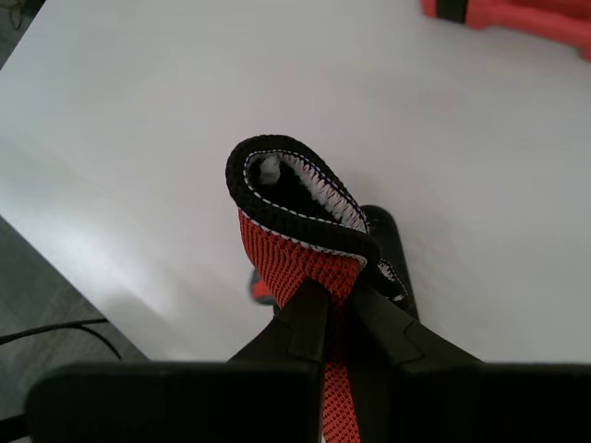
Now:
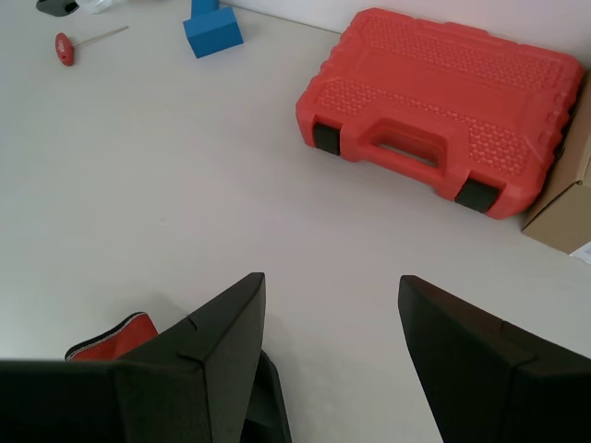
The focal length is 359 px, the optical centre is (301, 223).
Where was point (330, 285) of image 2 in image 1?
[449, 159]
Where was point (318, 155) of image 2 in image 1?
[438, 26]
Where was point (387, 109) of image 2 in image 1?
out of view
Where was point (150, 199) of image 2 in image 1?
[267, 84]
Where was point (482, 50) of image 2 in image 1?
out of view
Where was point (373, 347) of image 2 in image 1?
[494, 217]
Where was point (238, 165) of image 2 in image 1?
[352, 44]
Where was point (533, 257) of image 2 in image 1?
out of view
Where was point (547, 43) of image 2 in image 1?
out of view
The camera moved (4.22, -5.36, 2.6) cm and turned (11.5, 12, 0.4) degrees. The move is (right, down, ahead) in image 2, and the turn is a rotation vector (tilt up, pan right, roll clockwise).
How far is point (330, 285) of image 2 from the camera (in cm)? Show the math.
Match in image 1: (449, 159)
Lens distortion: small
Without the rotation = (449, 159) rotated by (-11.5, -12, -0.4) degrees = (365, 233)
Parallax in y = 233 - 285 = -52 px
Pixels from centre = 233 - 223 = 10 px
Depth = (focal length · move down - pixels from centre · move ahead) / parallax = (359 · (-5.36) - 10 · 2.6) / (-52) = (-1924.24 - 26) / (-52) = -1950.24 / (-52) = 37.5 cm
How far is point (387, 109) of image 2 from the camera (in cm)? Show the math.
Match in image 1: out of view, so can't triangulate
Depth ≈ 36.7 cm
